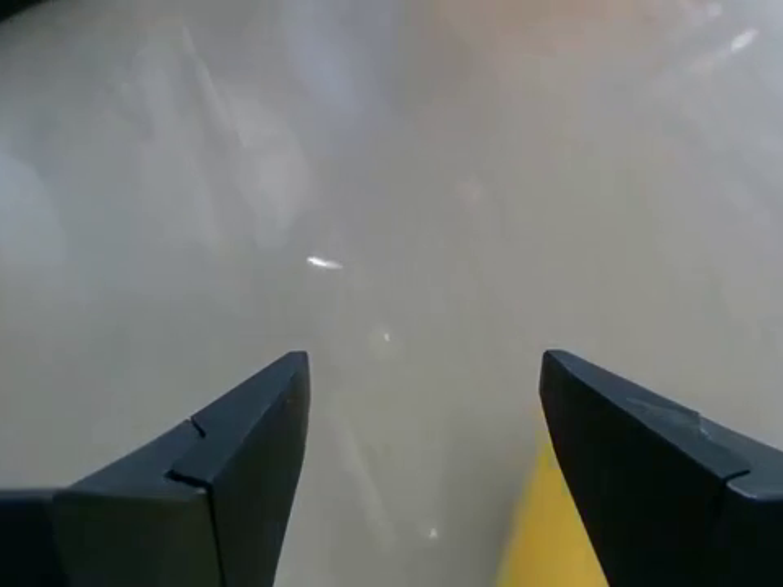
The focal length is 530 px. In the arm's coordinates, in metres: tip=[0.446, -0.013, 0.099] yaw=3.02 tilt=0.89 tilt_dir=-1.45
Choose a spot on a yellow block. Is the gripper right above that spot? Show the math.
Yellow block: pixel (548, 556)
Spot straight below the gripper: (493, 462)
Offset right in the image ≈ 0.016 m
Offset up in the image ≈ -0.031 m
Image right, in the arm's axes = (cos(yaw), sin(yaw)) = (cos(3.02), sin(3.02)) = (-0.993, 0.121)
Image up, in the arm's axes = (-sin(yaw), cos(yaw)) = (-0.121, -0.993)
Move = offset right × image right + offset up × image up = 0.016 × (-0.993, 0.121) + (-0.031) × (-0.121, -0.993) = (-0.012, 0.033) m
Target = tip + move = (0.446, -0.013) + (-0.012, 0.033) = (0.434, 0.020) m
Length of the move = √((-0.012)² + 0.033²) = 0.035 m
Lined up (within 0.02 m)? 0.035 ≥ 0.02, so no
